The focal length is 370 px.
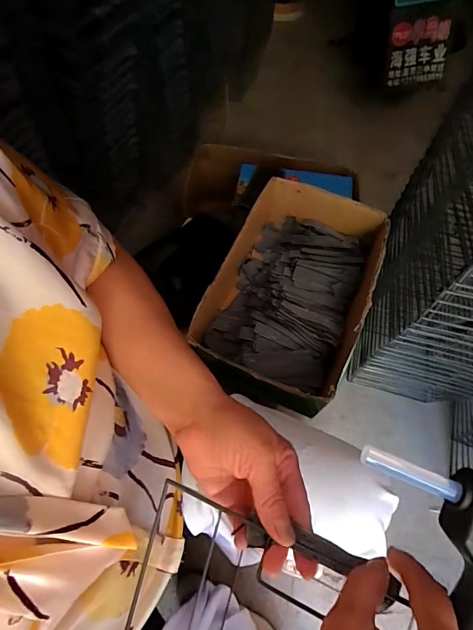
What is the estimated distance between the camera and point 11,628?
0.763 ft

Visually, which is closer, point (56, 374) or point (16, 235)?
point (16, 235)

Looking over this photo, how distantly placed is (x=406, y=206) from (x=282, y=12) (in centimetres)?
135.0

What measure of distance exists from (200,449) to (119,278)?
17.8 cm

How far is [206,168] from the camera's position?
3.527 ft

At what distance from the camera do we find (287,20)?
163.8 centimetres

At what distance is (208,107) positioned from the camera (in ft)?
4.192

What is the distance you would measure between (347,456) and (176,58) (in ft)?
3.166

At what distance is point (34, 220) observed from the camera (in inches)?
9.64

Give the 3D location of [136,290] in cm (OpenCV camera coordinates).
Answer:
(-9.8, -2.4, 36.3)

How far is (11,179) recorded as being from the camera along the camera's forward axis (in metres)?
0.225

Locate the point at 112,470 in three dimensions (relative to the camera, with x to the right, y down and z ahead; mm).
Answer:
(-109, 136, 325)

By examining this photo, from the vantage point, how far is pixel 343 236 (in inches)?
29.68

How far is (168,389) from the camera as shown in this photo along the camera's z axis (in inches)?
12.38

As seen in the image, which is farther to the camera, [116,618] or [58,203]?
[116,618]

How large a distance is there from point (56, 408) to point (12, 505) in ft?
0.204

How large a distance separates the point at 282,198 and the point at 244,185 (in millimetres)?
227

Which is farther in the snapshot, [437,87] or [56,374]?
[437,87]

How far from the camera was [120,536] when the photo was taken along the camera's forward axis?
287 millimetres

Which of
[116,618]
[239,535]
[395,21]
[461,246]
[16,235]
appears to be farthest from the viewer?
[395,21]

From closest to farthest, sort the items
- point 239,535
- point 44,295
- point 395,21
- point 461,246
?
point 44,295
point 239,535
point 461,246
point 395,21

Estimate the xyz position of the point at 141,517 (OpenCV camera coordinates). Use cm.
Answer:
(-9.0, 19.2, 35.3)

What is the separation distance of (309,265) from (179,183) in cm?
57.9
